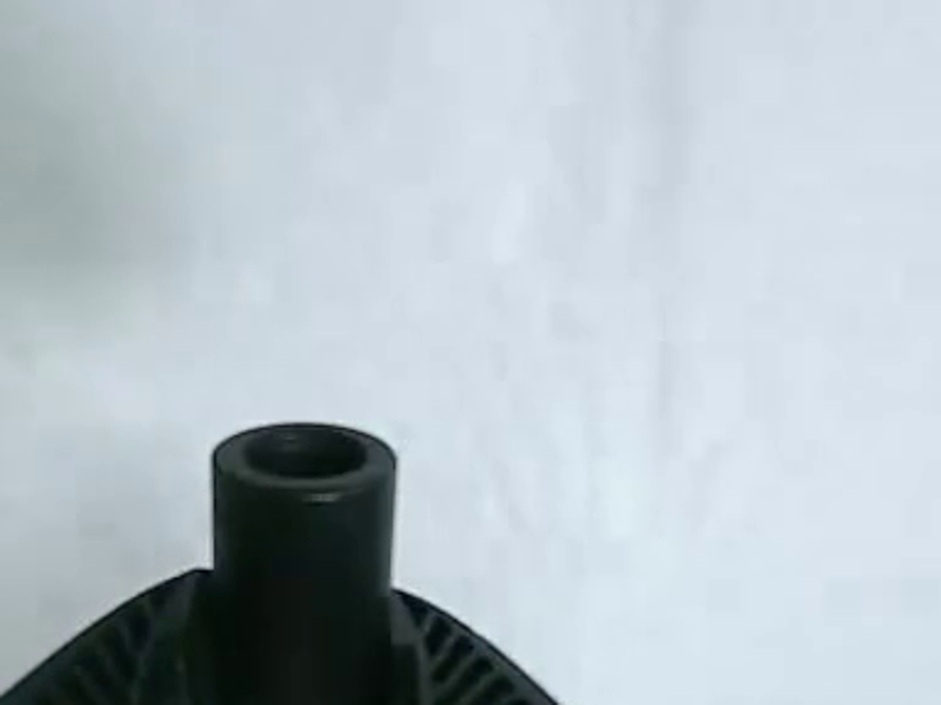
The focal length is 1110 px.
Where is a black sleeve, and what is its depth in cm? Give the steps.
Location: (300, 580)
Edges: (212, 609), (394, 609)
Size in the image = 394 − 212 = 182 px
Physical size ≈ 2.0 cm
Distance = focal length × physical size / size in the image = 1110 × 2.0 / 182 = 12.2 cm
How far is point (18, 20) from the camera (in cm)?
15.8
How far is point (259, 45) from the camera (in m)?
0.158
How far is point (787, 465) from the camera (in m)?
0.182
